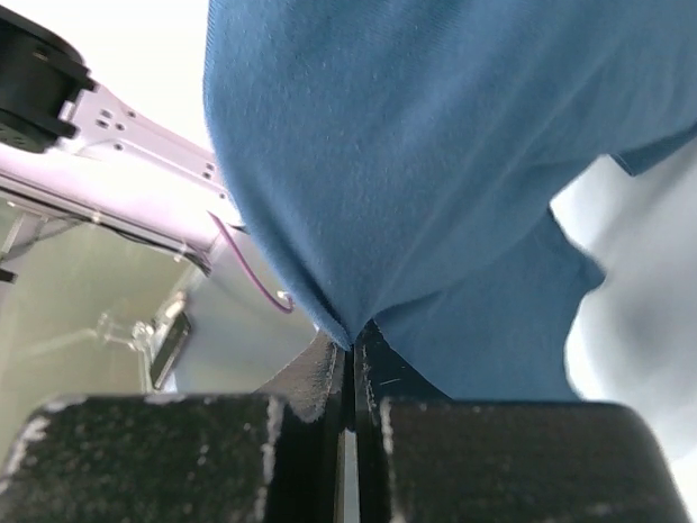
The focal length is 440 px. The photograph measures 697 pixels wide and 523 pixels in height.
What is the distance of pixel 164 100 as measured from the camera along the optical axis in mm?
740

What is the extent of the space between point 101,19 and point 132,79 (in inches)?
3.50

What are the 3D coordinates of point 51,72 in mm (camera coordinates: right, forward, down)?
(-254, 376, -161)

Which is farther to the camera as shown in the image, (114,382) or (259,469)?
(114,382)

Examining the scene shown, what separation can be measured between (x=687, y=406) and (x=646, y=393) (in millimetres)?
24

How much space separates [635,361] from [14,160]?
2.843 ft

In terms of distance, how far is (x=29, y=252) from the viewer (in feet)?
2.636

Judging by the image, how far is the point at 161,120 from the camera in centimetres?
76.0

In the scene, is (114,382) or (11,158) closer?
(11,158)

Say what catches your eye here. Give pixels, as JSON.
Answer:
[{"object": "blue cloth", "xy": [440, 161]}]

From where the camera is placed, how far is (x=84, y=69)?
394 millimetres

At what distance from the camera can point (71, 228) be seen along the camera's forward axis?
2.647ft

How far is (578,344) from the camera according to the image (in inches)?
13.86

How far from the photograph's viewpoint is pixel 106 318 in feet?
3.247

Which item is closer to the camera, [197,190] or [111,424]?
[111,424]

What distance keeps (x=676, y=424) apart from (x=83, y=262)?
96.8 cm

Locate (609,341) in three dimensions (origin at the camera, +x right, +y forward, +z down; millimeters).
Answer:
(204, 337, 62)

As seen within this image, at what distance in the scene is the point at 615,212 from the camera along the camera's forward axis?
36.6 cm
